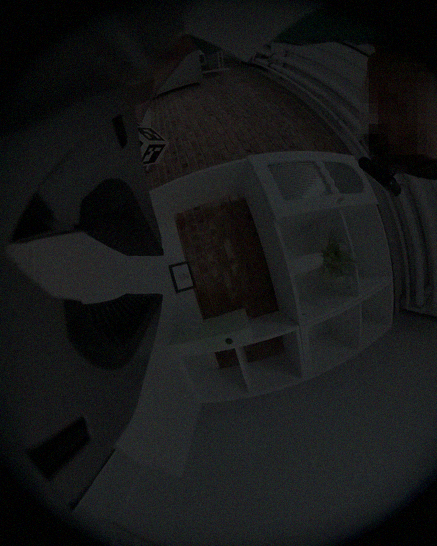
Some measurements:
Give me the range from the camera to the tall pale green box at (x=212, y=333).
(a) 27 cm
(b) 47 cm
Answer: b
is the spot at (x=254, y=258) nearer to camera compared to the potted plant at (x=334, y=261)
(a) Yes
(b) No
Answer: b
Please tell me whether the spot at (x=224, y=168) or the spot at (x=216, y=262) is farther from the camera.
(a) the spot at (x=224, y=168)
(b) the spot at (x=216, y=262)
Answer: b
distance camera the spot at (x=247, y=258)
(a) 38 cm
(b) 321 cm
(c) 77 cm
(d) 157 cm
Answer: c
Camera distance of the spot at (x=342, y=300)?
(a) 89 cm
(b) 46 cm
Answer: b
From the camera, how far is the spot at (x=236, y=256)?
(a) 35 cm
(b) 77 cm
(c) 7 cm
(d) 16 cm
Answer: b
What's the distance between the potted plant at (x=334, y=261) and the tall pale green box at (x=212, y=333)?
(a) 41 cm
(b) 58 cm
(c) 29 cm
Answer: b
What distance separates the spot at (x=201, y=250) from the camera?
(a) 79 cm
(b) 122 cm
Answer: a
